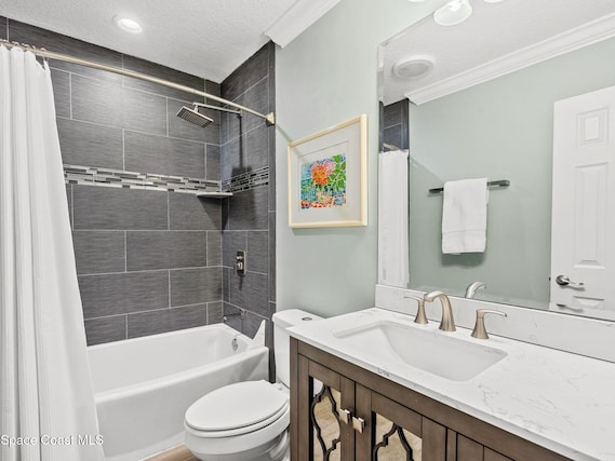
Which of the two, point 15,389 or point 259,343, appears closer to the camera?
point 15,389

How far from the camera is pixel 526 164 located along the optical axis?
98 centimetres

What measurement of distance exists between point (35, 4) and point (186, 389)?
90.4 inches

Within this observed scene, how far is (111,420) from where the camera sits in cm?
140

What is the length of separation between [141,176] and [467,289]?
87.7 inches

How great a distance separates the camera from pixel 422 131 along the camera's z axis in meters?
1.27

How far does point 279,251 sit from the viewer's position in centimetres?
201

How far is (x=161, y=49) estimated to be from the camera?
2.12m

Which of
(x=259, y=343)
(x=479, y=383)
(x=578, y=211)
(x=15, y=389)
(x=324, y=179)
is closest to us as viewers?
(x=479, y=383)

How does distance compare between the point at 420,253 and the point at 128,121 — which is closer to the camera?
the point at 420,253

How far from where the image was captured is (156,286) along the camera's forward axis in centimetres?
231

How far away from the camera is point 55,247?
1149mm

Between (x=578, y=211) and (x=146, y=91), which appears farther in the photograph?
(x=146, y=91)

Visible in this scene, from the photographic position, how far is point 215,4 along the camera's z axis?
169 cm

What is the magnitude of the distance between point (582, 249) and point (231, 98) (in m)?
2.42

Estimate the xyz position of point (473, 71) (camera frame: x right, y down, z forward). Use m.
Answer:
(0.60, -0.58, 1.12)

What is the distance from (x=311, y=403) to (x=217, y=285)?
5.92 ft

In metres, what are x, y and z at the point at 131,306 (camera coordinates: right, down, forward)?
(-1.29, 0.55, 2.21)

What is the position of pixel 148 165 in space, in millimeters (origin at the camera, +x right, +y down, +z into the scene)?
(-1199, -489, 2279)

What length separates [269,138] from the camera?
6.77ft

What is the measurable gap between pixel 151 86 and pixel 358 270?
2.06 metres

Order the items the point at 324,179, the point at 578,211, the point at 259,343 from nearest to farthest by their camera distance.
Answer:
the point at 578,211
the point at 324,179
the point at 259,343

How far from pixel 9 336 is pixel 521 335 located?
167 centimetres
